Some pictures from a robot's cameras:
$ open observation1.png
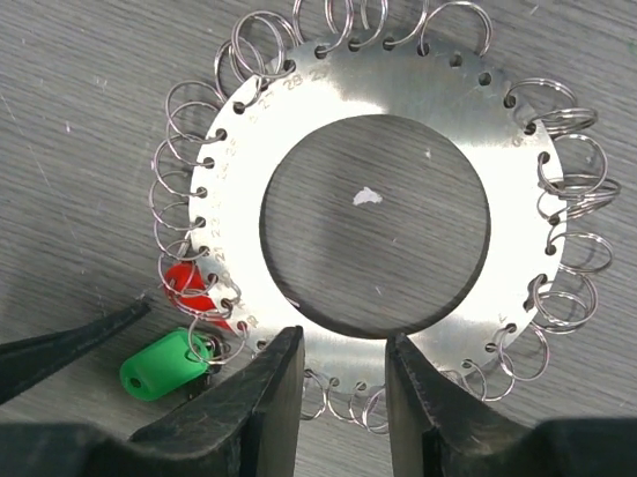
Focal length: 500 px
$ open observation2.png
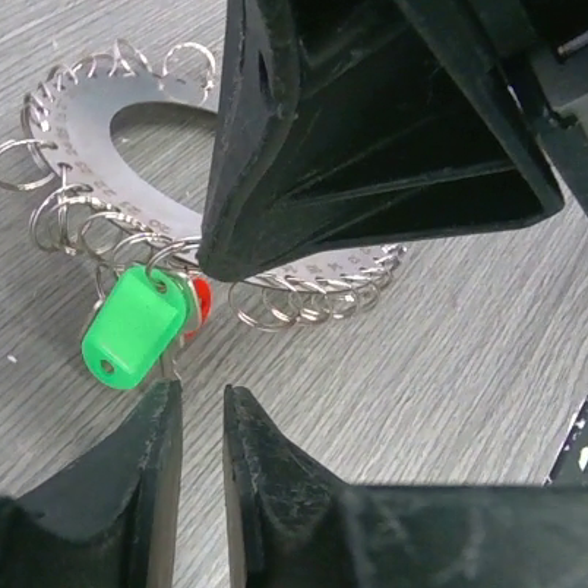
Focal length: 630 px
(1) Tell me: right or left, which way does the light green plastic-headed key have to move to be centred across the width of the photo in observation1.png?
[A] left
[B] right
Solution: B
